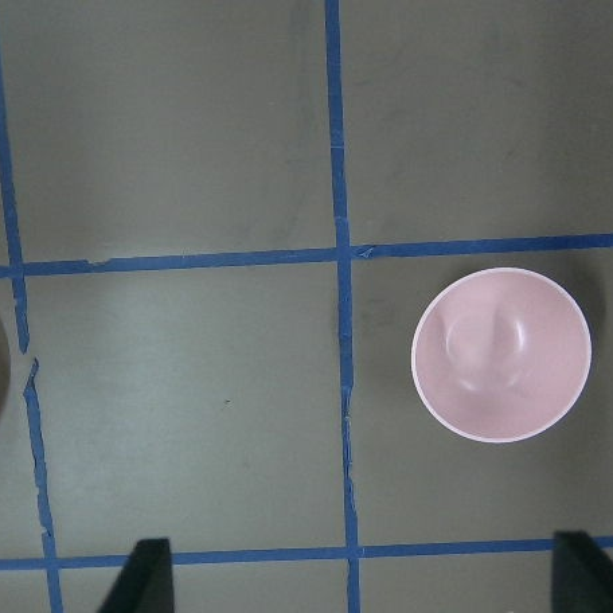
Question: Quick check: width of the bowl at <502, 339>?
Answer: Around 0.121 m, I'd say.

